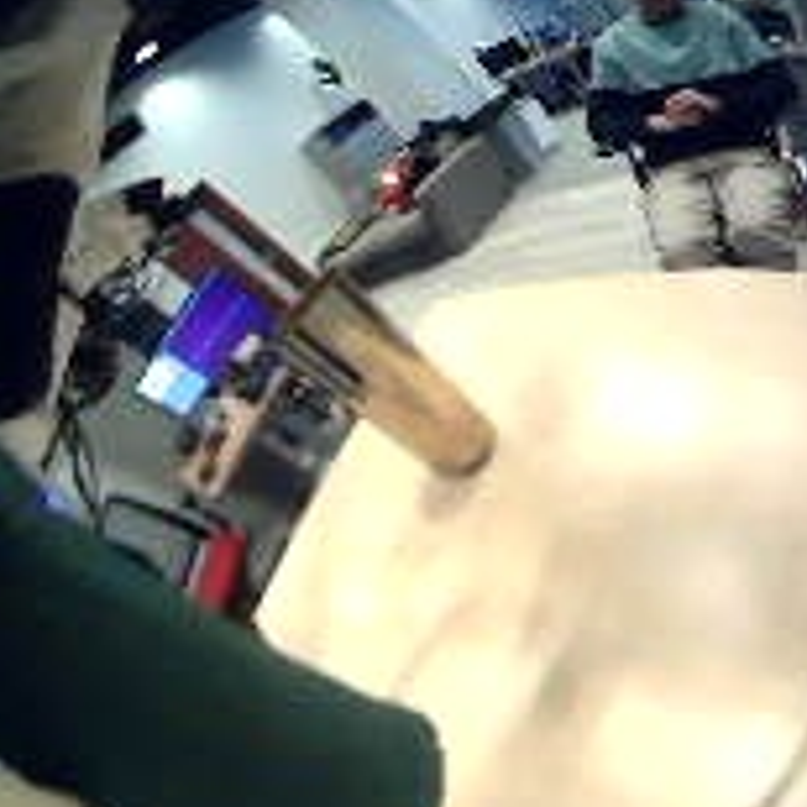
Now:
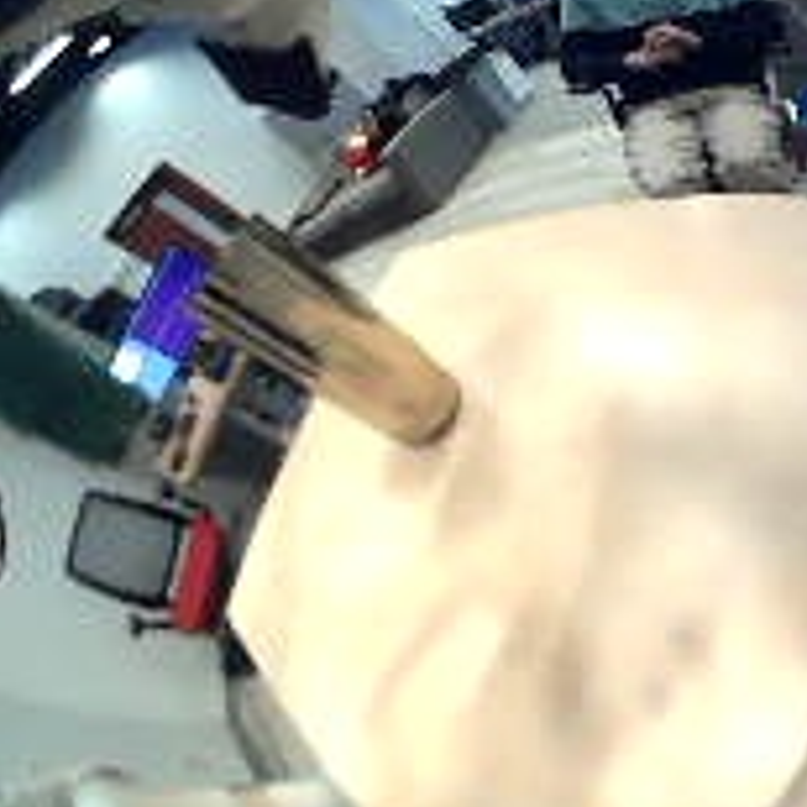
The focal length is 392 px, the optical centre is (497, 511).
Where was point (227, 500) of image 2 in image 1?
[249, 516]
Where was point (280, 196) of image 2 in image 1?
[314, 226]
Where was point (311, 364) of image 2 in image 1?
[369, 399]
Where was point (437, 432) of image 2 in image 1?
[472, 466]
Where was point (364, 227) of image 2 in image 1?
[395, 262]
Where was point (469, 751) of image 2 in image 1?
[486, 758]
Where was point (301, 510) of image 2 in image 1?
[334, 531]
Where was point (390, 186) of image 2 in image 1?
[421, 225]
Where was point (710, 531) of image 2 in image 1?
[712, 567]
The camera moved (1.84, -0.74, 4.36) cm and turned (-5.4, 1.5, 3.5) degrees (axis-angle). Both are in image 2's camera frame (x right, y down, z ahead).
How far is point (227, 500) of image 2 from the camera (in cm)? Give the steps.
Match in image 1: (249, 516)
Lens distortion: too large to triangulate
Depth ≈ 209.3 cm
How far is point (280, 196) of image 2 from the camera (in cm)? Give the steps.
Match in image 1: (314, 226)
Lens distortion: too large to triangulate
Depth ≈ 279.1 cm
